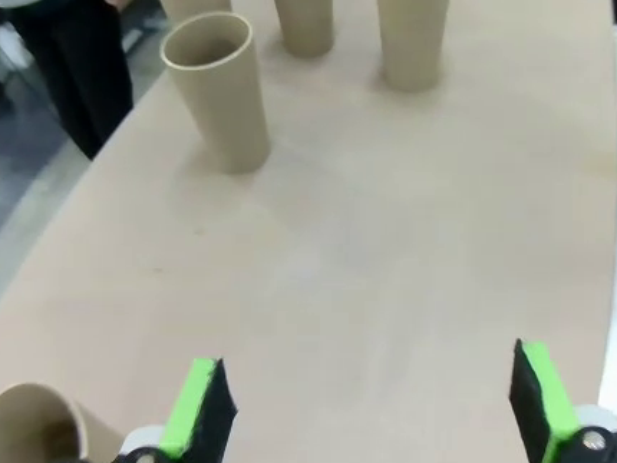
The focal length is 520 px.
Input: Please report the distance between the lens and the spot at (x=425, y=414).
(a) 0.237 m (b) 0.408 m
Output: b
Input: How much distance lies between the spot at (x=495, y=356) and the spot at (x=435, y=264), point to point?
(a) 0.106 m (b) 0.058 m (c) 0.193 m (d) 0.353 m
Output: a
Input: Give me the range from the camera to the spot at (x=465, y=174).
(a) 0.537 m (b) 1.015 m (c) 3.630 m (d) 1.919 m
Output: a
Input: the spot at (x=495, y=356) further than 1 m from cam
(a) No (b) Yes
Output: a
